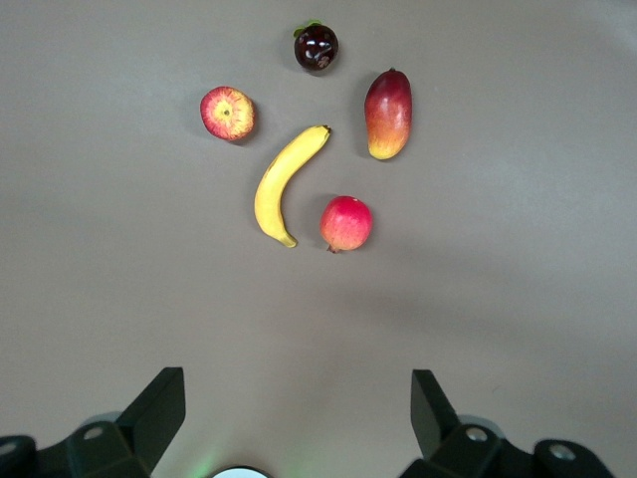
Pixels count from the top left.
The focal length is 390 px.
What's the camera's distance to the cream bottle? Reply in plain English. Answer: I don't see a cream bottle.
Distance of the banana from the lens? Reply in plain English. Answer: 22.6in from the camera.
